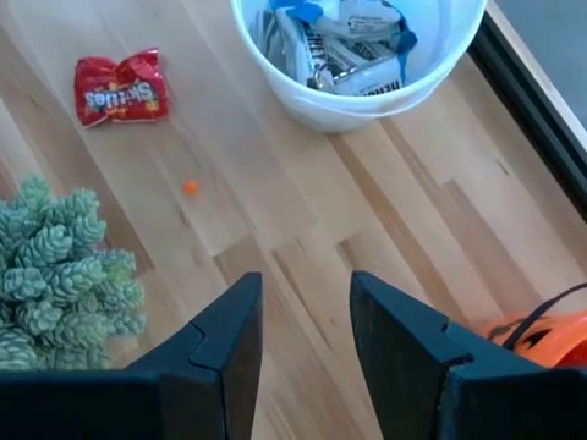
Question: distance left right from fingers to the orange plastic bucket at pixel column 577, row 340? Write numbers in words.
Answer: Right by thirteen centimetres

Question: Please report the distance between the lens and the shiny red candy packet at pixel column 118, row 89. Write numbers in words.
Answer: Thirty-three centimetres

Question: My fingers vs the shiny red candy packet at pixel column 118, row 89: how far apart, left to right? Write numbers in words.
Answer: Left by fourteen centimetres

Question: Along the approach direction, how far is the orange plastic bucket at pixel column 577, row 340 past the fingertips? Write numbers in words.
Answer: Six centimetres

